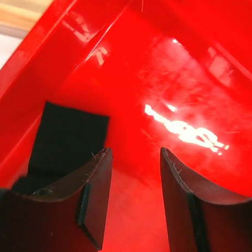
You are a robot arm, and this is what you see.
Q1. Do you think the point at x=72, y=148 or the point at x=34, y=59 is closer to the camera?
Options: the point at x=72, y=148 | the point at x=34, y=59
A1. the point at x=34, y=59

Q2. I want to know how far the point at x=144, y=52 is from the camera.
Options: 472 millimetres | 222 millimetres | 2125 millimetres | 1001 millimetres
A2. 222 millimetres

Q3. nearer the camera? the point at x=4, y=81 or the point at x=171, y=62
Options: the point at x=4, y=81 | the point at x=171, y=62
A3. the point at x=4, y=81

Q4. How far off is the black sock at x=69, y=134 from whoever took this picture?
Options: 124 millimetres | 224 millimetres
A4. 224 millimetres

